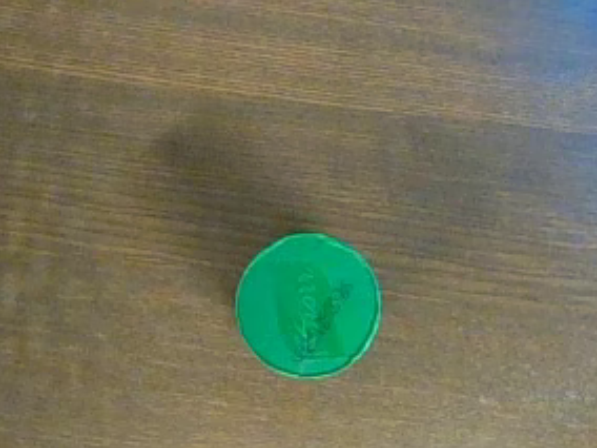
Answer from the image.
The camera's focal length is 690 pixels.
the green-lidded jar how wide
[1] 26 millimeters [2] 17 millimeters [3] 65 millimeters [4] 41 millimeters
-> 3
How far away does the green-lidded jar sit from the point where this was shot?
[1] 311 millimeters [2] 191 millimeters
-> 1
